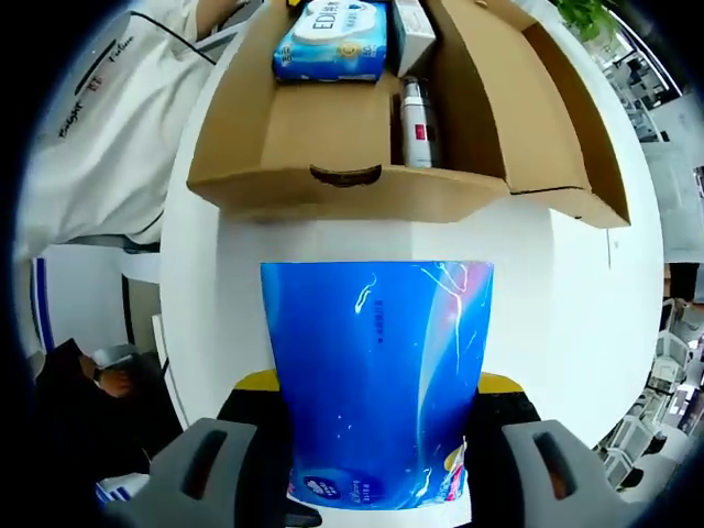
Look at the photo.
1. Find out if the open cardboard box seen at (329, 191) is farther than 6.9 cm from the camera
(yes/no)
yes
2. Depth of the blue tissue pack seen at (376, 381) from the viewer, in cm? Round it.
7 cm
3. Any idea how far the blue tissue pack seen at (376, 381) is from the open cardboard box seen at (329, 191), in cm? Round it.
8 cm
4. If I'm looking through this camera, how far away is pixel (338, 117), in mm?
171 mm
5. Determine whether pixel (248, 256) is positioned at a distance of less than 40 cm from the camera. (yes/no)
yes
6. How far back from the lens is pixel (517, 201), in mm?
188 mm
